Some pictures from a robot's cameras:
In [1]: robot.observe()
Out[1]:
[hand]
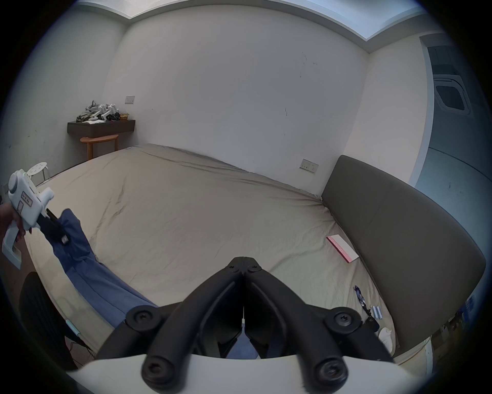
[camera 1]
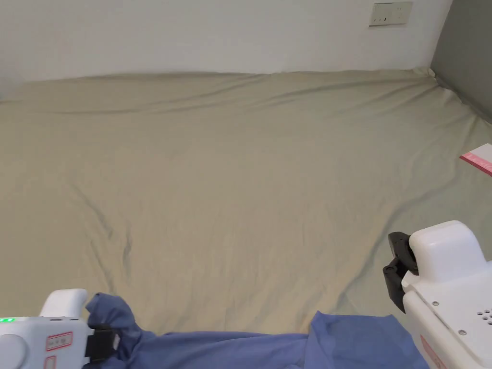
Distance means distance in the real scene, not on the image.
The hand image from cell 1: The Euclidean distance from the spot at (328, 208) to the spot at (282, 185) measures 48cm.
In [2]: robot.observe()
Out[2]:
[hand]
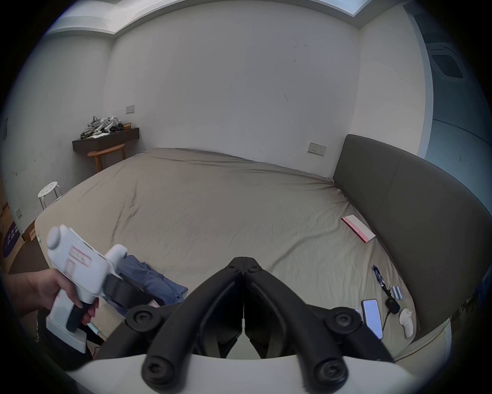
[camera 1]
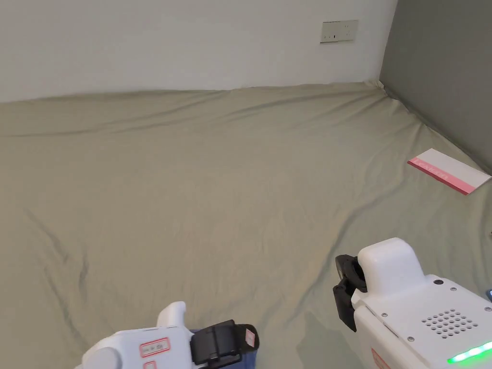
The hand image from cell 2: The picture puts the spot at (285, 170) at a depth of 126cm.
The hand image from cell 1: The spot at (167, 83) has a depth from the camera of 106cm.
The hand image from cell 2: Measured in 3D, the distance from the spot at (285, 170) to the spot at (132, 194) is 117cm.
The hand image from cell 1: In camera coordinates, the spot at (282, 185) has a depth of 133cm.
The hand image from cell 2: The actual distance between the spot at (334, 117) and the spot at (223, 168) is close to 112cm.
